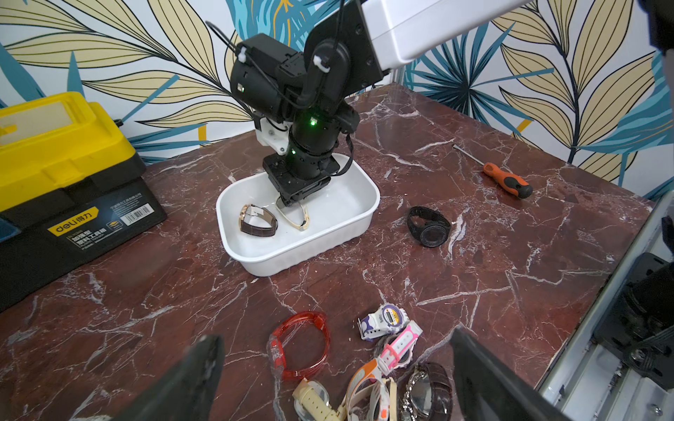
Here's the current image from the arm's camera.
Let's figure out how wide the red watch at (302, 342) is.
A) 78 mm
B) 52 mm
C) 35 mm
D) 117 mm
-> A)
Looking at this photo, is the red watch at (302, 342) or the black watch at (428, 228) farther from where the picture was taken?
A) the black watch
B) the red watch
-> A)
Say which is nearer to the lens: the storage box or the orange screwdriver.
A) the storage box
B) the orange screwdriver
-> A)
